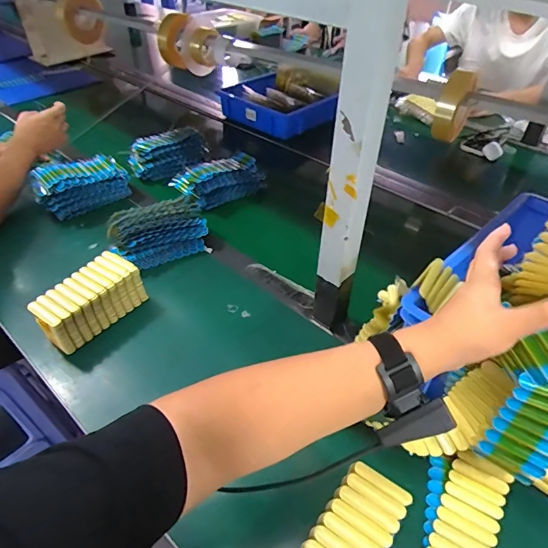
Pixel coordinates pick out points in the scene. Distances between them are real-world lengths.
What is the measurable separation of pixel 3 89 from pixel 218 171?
0.953 meters

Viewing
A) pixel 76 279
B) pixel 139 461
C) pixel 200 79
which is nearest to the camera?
pixel 139 461

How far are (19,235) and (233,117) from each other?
0.686 metres

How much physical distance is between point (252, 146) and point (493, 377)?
1020mm

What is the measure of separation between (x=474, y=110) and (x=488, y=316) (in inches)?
50.13

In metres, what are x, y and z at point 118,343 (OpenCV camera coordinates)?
(-0.245, 0.109, 0.670)

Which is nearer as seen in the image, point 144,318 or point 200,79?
point 144,318

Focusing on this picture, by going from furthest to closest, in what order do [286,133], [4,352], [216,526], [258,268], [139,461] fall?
1. [286,133]
2. [4,352]
3. [258,268]
4. [216,526]
5. [139,461]

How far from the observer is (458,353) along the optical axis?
391 mm

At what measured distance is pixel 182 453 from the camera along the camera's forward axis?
0.347m

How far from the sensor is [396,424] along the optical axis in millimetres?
395

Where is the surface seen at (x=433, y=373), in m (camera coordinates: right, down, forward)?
(0.150, 0.093, 0.400)

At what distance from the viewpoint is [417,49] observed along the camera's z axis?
5.078 ft

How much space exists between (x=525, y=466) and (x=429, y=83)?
4.555ft

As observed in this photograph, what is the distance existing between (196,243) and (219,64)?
0.850 meters

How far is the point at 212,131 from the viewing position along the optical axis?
1.475 meters

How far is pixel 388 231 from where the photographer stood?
1.193 meters

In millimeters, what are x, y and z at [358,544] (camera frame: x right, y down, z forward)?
(80, 257, 404)

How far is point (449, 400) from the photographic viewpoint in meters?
0.535

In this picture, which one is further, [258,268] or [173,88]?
[173,88]

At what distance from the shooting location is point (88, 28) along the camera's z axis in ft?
5.331

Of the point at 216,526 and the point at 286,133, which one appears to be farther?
the point at 286,133

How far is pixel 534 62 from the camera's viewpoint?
1551 mm
